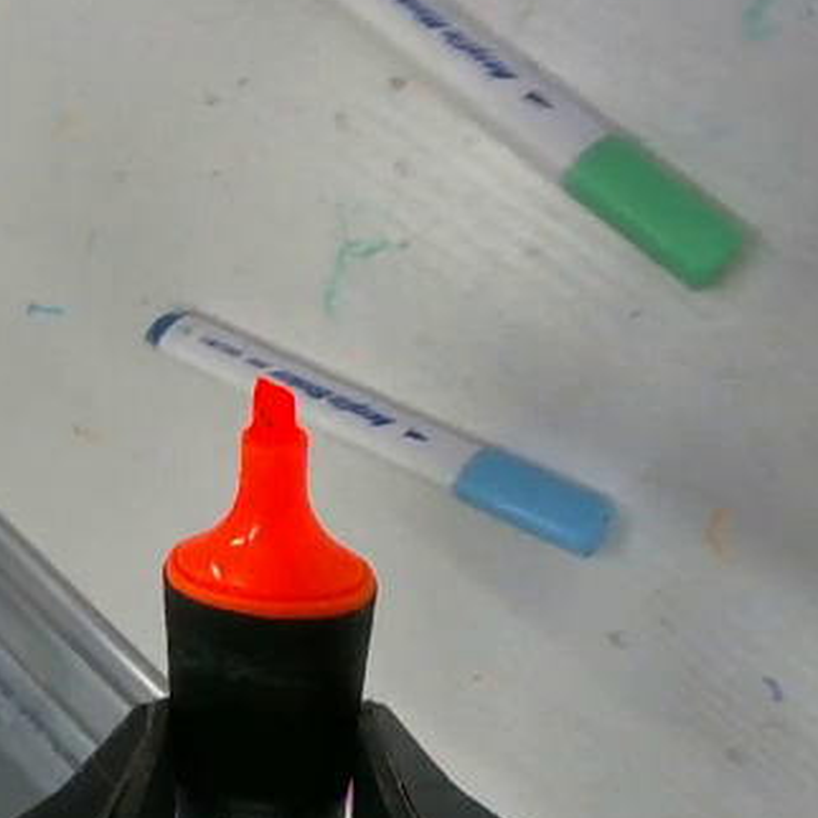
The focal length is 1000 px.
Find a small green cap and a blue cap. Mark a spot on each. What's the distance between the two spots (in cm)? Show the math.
Small green cap: pixel (618, 179), depth ≈ 17.2 cm
Blue cap: pixel (511, 489), depth ≈ 20.6 cm
Offset across the image ≈ 5.4 cm
Depth offset = 20.6 - 17.2 = 3.4 cm
Straight-line distance = sqrt(offset across the image^2 + depth offset^2) = sqrt(5.4^2 + 3.4^2) = 6.4 cm
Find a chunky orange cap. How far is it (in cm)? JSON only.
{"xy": [268, 565], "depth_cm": 11.9}
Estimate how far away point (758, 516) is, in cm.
18.4
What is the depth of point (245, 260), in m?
0.241
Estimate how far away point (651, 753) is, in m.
0.214
